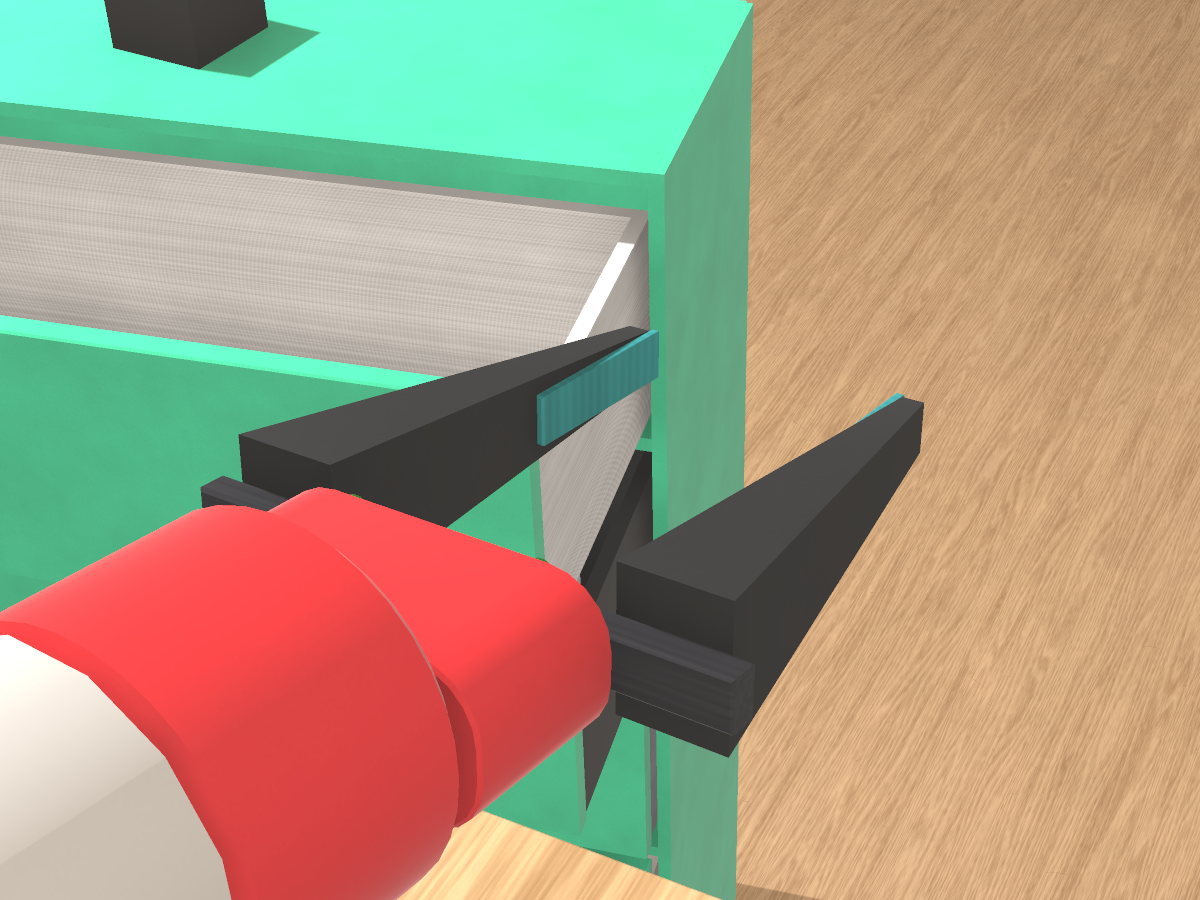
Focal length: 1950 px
**Question:** Does the point at (345, 407) sit beyond the 0.1 m mark from the camera? (yes/no)
**Answer:** yes

**Question:** Which is farther out, the point at (381, 418) or the point at (1069, 265)? Reply in plain English.
**Answer:** The point at (1069, 265) is deeper.

**Question:** How far from the camera would you say the point at (437, 701) is in m? Reply in plain English.
**Answer:** Depth: 0.242 m.

**Question:** Roughly how far is the point at (345, 407) from the point at (381, 418) in the actual scene in m? Reply in plain English.
**Answer:** ~0.008 m

